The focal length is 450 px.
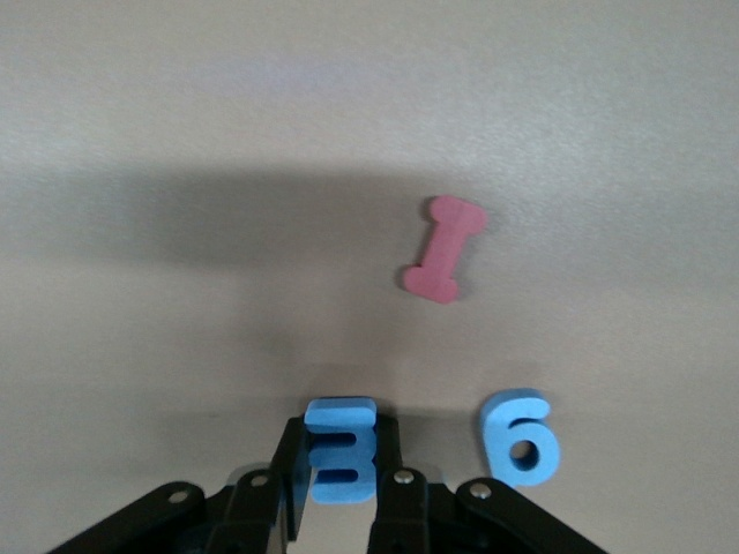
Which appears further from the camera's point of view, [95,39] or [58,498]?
[58,498]

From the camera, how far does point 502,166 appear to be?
13.7 cm

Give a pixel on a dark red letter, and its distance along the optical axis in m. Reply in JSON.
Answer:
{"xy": [445, 247], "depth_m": 0.136}

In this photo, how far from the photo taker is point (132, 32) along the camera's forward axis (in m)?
0.135

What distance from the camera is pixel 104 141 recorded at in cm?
14.1

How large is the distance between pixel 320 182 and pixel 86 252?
0.271 ft

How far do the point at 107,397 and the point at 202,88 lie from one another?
11.1 centimetres

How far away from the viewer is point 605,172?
0.136 m

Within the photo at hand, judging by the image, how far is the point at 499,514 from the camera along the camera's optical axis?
0.100 metres

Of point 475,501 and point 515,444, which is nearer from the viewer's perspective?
point 475,501

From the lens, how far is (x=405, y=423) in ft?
0.506

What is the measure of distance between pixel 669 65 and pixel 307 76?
10.7 cm

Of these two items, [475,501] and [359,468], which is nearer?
[475,501]

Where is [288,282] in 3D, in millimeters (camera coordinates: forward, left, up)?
(147, 28, -1)

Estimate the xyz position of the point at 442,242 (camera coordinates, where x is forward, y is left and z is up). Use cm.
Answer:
(13.6, -2.1, 1.1)

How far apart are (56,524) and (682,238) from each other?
0.244 metres

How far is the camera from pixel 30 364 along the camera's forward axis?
0.157 meters

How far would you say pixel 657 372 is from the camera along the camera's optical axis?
147 mm
